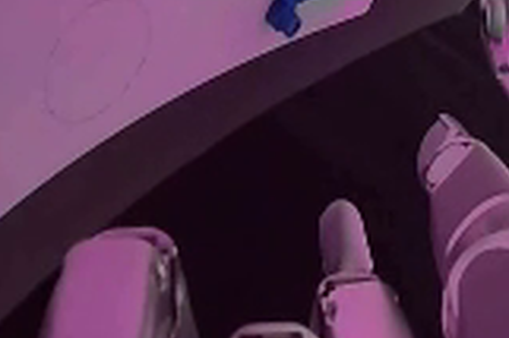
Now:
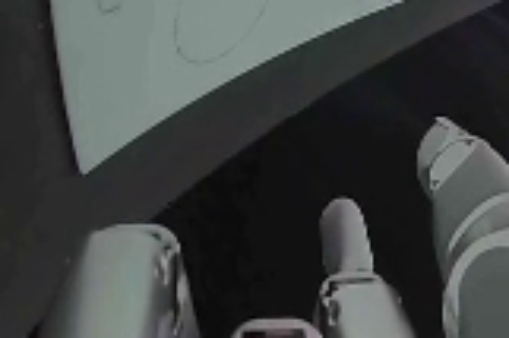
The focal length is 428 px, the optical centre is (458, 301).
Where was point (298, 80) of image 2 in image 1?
[197, 124]
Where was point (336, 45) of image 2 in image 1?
[237, 85]
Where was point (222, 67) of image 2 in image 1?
[104, 124]
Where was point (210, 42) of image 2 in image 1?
[86, 101]
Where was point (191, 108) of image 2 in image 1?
[76, 167]
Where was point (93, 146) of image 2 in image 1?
out of view
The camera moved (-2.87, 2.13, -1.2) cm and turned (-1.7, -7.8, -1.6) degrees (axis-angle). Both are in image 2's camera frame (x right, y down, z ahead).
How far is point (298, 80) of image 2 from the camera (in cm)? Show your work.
Match in image 1: (197, 124)
Lens distortion: too large to triangulate
Depth ≈ 32.2 cm
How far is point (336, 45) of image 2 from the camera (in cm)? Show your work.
Match in image 1: (237, 85)
Lens distortion: too large to triangulate
Depth ≈ 33.4 cm
